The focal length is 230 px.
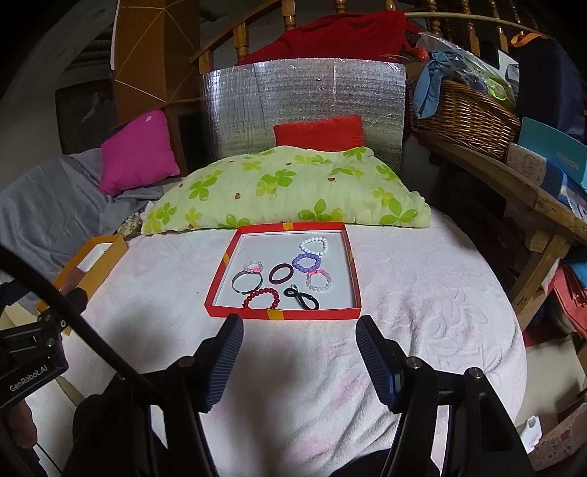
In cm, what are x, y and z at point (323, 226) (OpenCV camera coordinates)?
(6.7, -7.8, 55.8)

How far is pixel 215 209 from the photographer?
23.48 inches

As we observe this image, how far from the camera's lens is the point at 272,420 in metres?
0.242

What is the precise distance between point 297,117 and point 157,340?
3.466 feet

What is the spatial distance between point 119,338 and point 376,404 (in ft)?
1.574

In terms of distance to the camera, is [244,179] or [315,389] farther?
[244,179]

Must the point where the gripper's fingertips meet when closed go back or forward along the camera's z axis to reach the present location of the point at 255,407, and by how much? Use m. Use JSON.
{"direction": "forward", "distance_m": 0.127}

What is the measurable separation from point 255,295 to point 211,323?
0.322 feet

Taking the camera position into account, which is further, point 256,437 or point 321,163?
point 321,163

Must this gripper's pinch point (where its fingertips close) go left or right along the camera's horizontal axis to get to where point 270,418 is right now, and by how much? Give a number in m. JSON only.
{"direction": "left", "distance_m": 0.037}

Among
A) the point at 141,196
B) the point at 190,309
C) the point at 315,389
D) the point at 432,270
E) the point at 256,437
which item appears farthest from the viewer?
the point at 141,196

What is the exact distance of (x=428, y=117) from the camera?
553 millimetres

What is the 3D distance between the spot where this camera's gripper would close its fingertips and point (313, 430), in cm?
21.3

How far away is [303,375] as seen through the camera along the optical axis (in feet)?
0.956

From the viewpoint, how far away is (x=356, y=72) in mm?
732

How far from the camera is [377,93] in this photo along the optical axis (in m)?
0.777

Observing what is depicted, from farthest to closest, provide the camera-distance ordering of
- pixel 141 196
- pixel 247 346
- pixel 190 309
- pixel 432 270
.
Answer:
pixel 141 196, pixel 432 270, pixel 190 309, pixel 247 346

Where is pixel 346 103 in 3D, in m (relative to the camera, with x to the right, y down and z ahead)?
(0.232, -0.722, 0.853)

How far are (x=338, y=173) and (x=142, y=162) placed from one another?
786mm

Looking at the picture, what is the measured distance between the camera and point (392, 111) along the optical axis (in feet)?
2.673

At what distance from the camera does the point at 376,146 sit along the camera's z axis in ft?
3.128

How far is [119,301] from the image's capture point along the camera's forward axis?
41.1cm

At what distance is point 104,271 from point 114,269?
0.036 m

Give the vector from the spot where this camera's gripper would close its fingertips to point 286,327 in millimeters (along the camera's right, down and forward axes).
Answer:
(-19, 77, 229)

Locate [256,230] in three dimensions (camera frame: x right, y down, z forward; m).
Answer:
(-0.103, -0.069, 0.572)

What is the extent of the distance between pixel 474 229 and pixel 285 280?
0.873 meters
